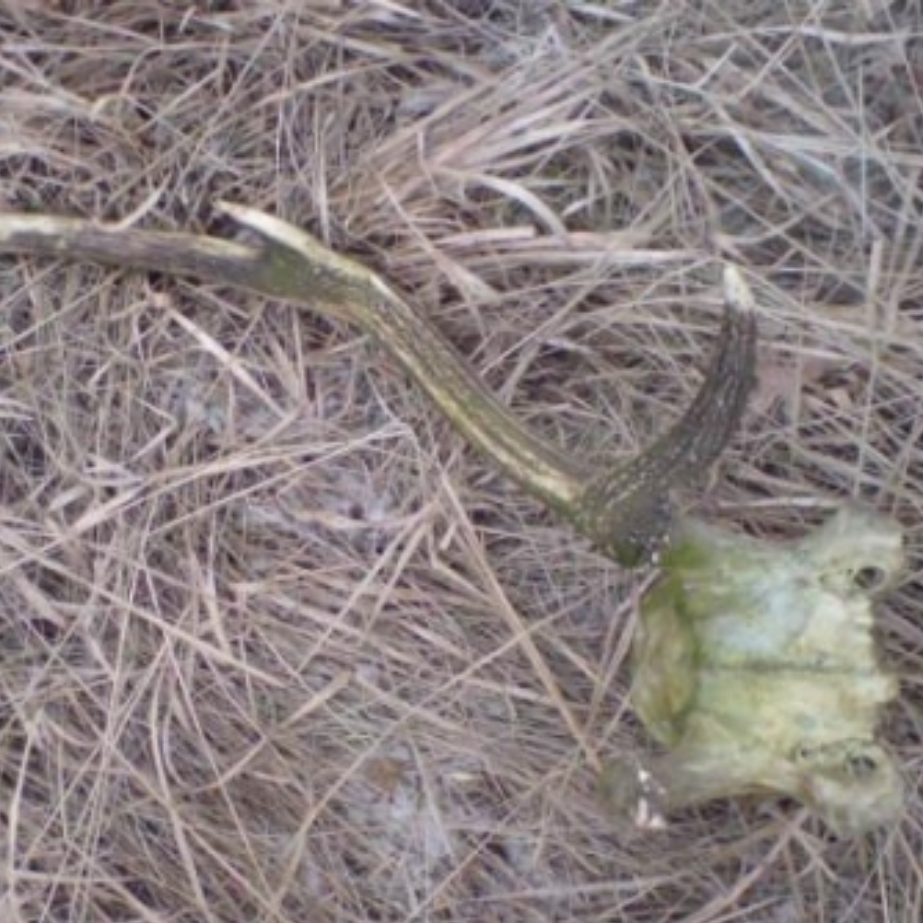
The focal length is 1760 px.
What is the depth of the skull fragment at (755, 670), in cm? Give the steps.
Endpoints: (845, 508), (845, 830)
Physical span ≈ 12.1 cm
Span in the image = 830 - 508 = 322 px
Distance from the camera = focal length * physical span / span in the image = 1760 * 12.1 / 322 = 66.1 cm
